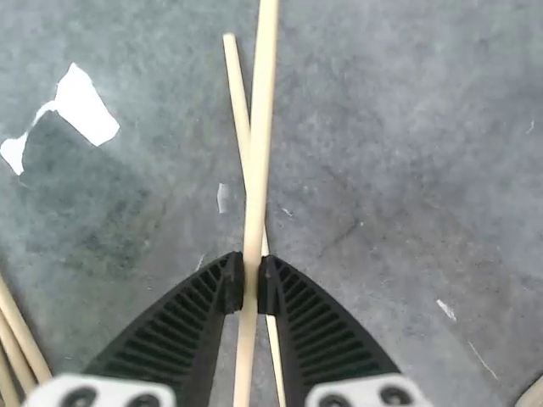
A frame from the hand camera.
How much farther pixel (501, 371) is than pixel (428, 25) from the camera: 33 millimetres.
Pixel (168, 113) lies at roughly 159 millimetres from the camera.
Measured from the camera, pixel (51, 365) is 183 millimetres away.
